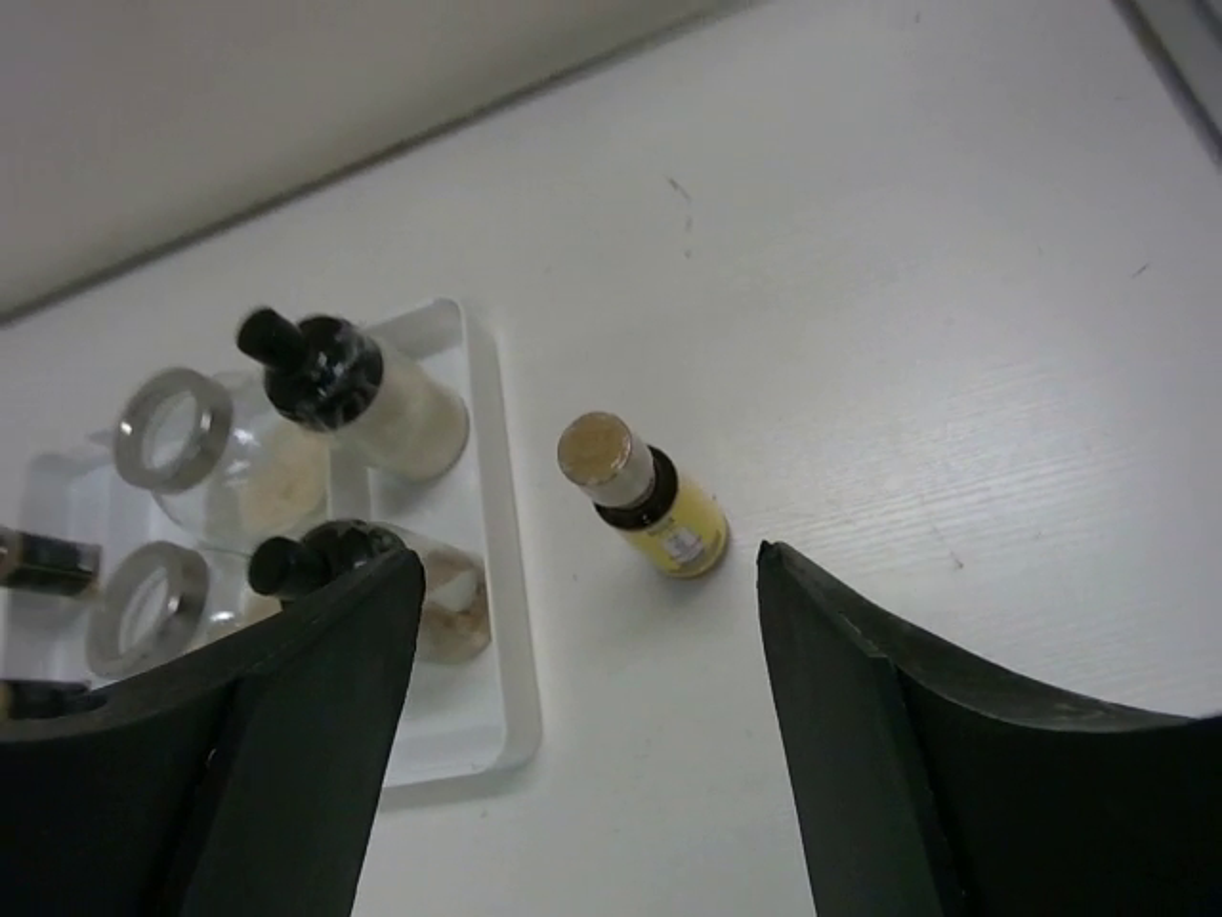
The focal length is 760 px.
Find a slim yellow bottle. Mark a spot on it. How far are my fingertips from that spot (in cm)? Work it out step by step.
Where the fingertips would meet: pixel (588, 562), depth ~ 14.9 cm
Slim yellow bottle: pixel (642, 495), depth ~ 28.5 cm
Forward = object depth - fingertip depth = 28.5 - 14.9 = 13.6 cm
Right of the fingertips ~ 1.6 cm
Down from the fingertips ~ -0.7 cm
Total distance = sqrt(forward**2 + right**2 + down**2) = sqrt(13.6**2 + 1.6**2 + (-0.7)**2) = 13.7 cm
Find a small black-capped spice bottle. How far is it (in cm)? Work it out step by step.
Location: (337, 381)
Opposite edges: (327, 431), (379, 340)
Span in pixels = sqrt((379 - 327)**2 + (431 - 340)**2) = 105 px
True span ~ 5.3 cm
Distance from the camera = focal length * true span / span in pixels = 760 * 5.3 / 105 = 38.4 cm
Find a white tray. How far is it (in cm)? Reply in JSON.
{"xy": [468, 721], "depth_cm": 40.8}
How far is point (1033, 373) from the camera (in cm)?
37.5
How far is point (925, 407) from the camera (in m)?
0.386
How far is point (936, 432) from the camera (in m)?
0.380
